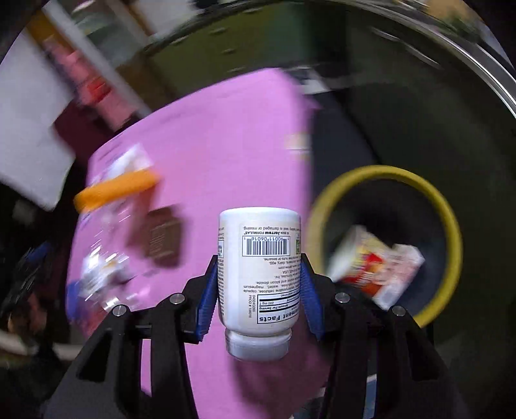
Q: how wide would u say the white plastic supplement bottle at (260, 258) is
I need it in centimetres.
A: 4.1
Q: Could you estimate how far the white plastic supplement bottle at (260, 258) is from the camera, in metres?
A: 0.089
